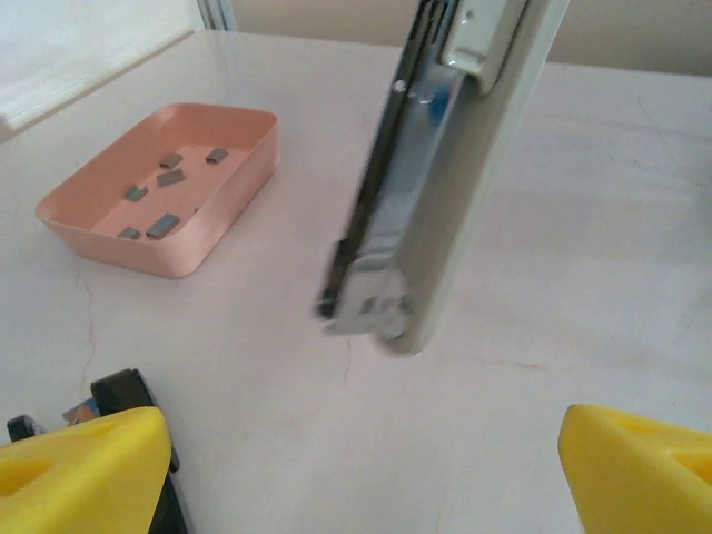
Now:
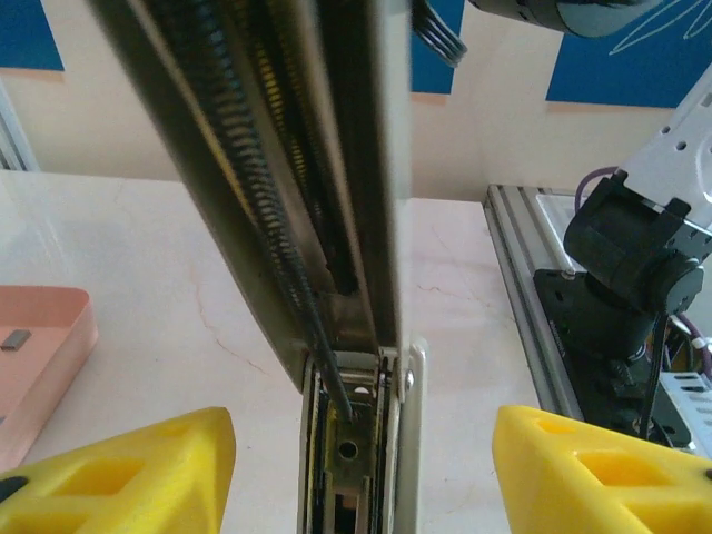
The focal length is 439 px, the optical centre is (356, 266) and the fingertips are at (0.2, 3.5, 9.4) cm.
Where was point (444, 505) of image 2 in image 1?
[607, 358]
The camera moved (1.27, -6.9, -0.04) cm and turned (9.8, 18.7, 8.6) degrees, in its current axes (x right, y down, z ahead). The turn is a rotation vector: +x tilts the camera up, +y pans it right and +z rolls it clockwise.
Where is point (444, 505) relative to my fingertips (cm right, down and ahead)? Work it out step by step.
Same point in image 1: (607, 358)
Lens distortion: small
With the camera's turn undone = (607, 358) rotated by (-9.8, -18.7, -8.6) degrees = (463, 397)
Disparity in y = 397 - 505 = -108 px
Pixels from centre = 397 - 266 = 131 px
Depth = (focal length · move down - pixels from centre · move ahead) / disparity = (439 · (-6.9) - 131 · (-0.04)) / (-108) = (-3029.1 - (-5.24)) / (-108) = -3023.86 / (-108) = 28.0 cm
Right of the camera ≈ 5.7 cm
Down from the camera ≈ 15.4 cm
Offset = (right, down, depth) - fingertips = (5.7, 15.4, 28.0) - (0.2, 3.5, 9.4) = (5.5, 11.9, 18.6) cm
If I closed now, would that point be between the fingertips? no
